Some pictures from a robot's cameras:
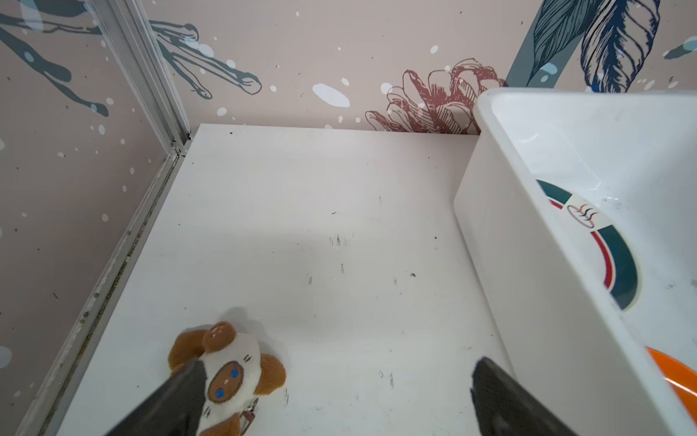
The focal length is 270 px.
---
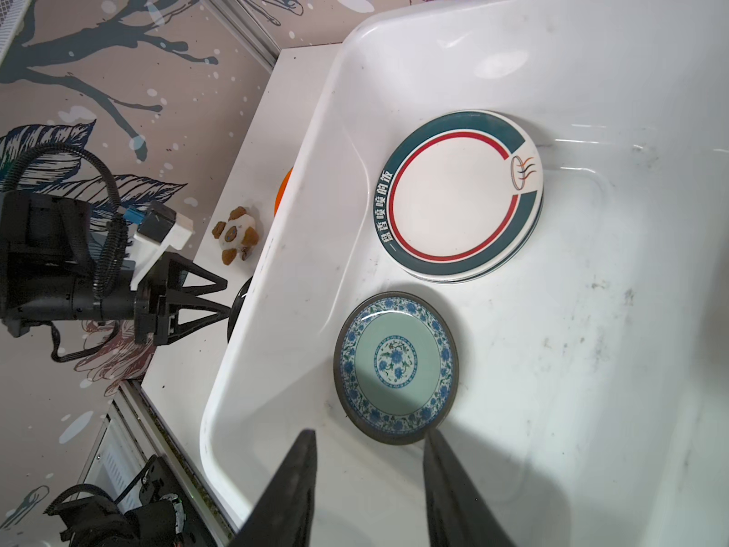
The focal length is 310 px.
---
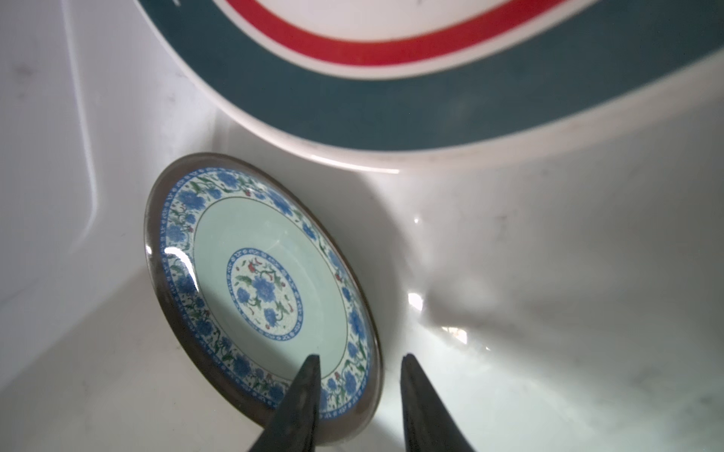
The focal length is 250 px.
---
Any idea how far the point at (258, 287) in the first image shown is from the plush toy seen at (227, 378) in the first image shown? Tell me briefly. Around 95 millimetres, point to point.
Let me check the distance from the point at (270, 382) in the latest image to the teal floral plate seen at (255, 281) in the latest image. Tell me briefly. Just about 65 millimetres.
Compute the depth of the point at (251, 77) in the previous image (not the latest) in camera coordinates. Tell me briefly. Roughly 673 millimetres from the viewpoint.
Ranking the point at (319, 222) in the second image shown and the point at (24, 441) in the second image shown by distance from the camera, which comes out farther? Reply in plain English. The point at (24, 441) in the second image shown, by depth.
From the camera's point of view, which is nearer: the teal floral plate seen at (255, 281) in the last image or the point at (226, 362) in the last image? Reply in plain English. Looks like the teal floral plate seen at (255, 281) in the last image.
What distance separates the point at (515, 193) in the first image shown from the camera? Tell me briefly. 236 millimetres from the camera.
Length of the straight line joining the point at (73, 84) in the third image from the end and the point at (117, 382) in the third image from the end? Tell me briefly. About 303 millimetres apart.
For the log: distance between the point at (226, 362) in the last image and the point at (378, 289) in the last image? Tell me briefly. Looks like 127 millimetres.
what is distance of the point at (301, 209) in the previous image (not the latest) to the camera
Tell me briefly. About 306 millimetres from the camera.
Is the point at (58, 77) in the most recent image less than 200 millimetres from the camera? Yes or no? yes
